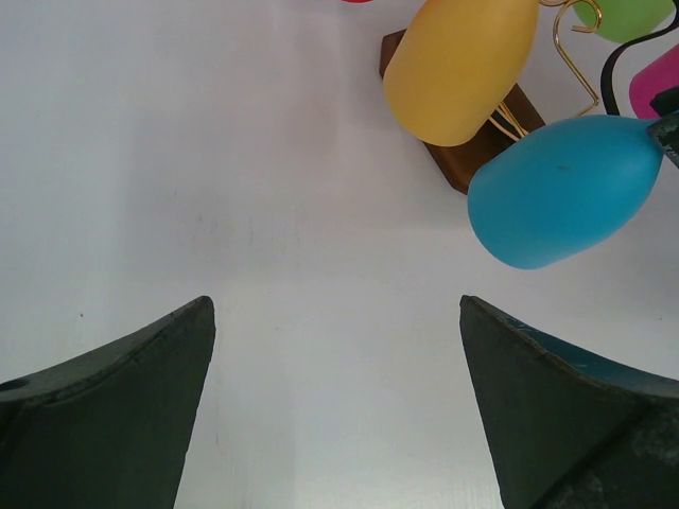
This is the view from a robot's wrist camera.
The blue bowl @ (561, 191) lies at roughly 22.5 centimetres from the camera.
The Euclidean distance from the blue bowl @ (561, 191) to the point at (156, 408) measures 21.9 centimetres.
The distance of the point at (416, 450) from the point at (359, 80) is about 35.9 centimetres.
Ranking the point at (218, 444) and the point at (156, 408) by depth, the farther comes out as the point at (218, 444).
The estimated depth of the point at (416, 450) from the camera is 34.0 centimetres.
The distance of the point at (176, 132) from the point at (184, 40) is about 10.4 centimetres.
Seen from the camera, the point at (418, 213) lies at a depth of 40.0 centimetres.
